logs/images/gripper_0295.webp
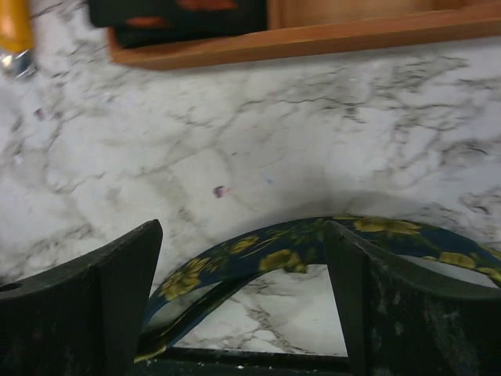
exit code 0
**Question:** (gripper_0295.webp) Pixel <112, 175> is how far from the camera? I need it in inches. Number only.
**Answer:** 9.3

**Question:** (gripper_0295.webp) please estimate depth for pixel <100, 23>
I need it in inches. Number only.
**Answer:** 5.0

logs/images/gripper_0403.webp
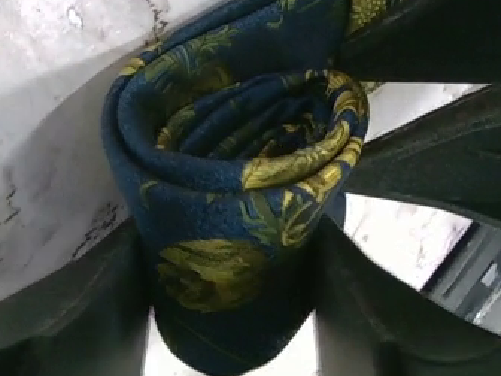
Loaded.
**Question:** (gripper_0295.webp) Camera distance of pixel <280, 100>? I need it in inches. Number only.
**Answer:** 7.7

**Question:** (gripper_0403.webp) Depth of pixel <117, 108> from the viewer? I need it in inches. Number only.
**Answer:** 5.1

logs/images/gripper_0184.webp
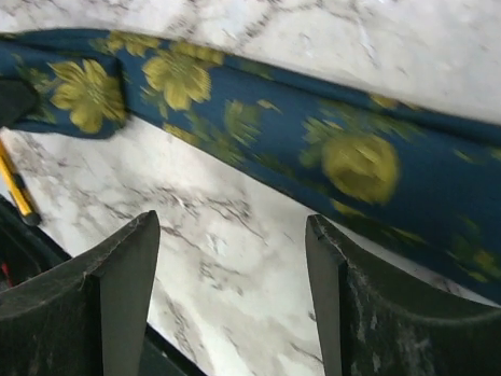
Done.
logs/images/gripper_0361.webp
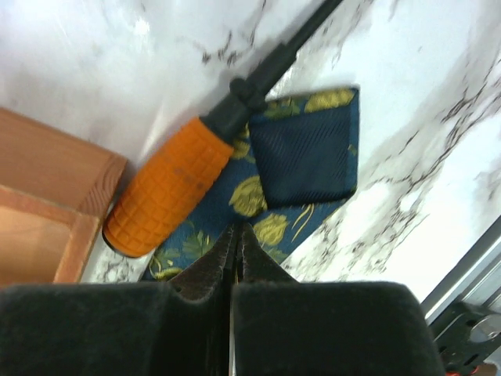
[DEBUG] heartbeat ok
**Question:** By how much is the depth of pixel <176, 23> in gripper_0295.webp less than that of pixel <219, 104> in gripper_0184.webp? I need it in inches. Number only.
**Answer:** 1.9

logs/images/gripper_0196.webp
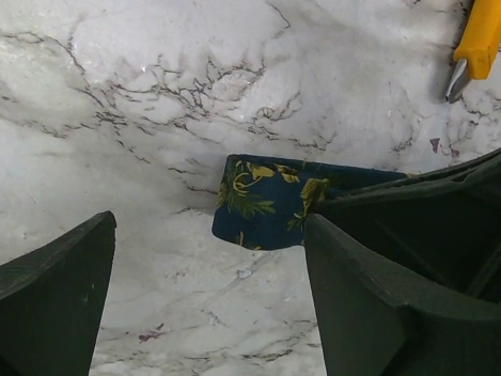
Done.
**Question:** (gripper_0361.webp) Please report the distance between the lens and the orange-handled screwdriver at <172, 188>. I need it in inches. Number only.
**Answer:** 4.6

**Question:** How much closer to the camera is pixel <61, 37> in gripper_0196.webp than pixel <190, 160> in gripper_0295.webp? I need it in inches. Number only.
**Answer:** 1.5

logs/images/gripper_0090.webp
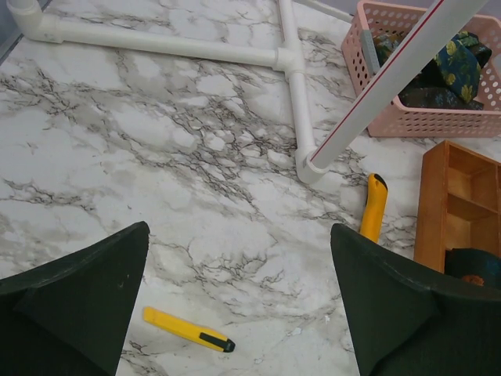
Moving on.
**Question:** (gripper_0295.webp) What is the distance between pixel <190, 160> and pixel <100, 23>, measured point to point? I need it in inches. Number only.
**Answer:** 4.2

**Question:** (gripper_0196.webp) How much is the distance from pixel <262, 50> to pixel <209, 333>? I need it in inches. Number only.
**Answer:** 6.1

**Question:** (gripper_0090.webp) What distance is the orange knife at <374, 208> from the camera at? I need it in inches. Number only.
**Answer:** 16.3

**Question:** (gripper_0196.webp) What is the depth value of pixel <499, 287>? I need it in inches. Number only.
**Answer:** 5.9

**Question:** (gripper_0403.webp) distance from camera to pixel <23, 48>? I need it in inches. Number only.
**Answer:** 4.9

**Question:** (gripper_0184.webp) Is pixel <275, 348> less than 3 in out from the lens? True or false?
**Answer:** False.

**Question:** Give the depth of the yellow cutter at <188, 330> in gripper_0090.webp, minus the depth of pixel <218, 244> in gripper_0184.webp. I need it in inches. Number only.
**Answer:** 4.2

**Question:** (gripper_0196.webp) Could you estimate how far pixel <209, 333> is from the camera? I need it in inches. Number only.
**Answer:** 9.1

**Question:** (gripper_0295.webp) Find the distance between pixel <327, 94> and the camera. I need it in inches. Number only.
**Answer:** 7.5

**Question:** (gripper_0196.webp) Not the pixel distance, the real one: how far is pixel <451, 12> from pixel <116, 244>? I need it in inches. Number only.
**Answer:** 9.1

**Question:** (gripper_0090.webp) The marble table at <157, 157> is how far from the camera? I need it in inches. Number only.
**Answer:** 15.4

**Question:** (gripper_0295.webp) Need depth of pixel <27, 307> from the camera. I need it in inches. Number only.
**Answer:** 2.5

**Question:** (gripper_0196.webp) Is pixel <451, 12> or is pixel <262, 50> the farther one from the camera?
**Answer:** pixel <451, 12>

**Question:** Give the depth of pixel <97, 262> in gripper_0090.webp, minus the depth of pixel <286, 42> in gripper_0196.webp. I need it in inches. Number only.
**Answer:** -4.6

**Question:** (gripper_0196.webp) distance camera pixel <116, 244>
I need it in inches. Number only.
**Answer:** 8.1

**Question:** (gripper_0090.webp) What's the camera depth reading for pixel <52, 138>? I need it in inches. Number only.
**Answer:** 14.6

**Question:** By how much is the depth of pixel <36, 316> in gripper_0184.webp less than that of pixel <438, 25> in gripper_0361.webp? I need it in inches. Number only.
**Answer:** 2.5

